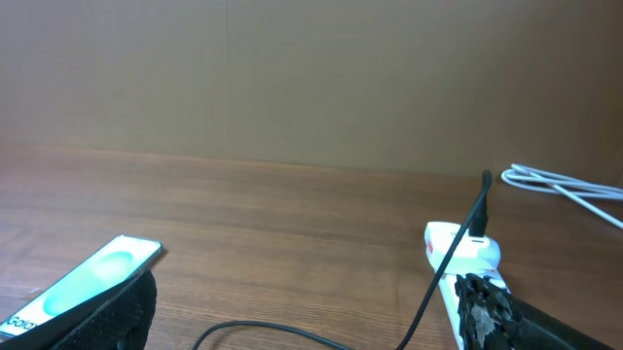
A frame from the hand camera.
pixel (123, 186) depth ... 54 centimeters
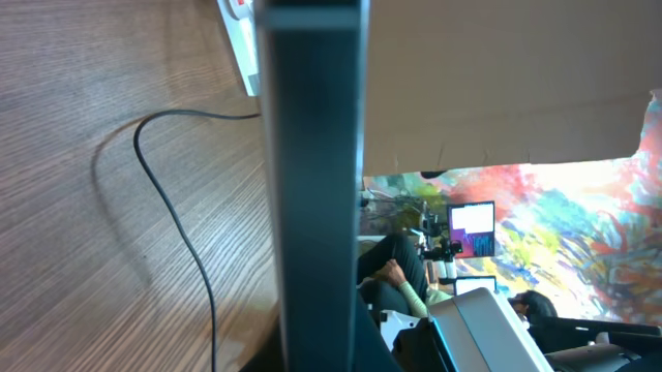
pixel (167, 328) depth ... 34 centimeters
